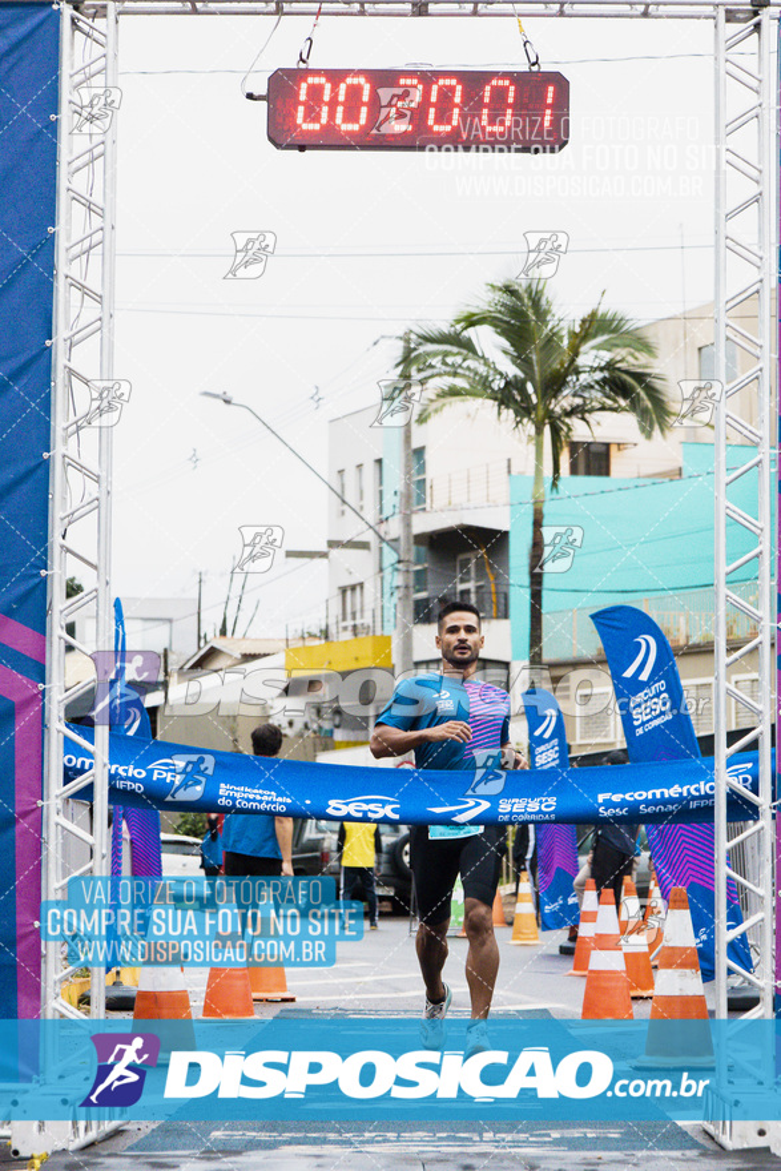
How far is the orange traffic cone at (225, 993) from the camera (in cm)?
777.0
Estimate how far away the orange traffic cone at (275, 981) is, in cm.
914.1
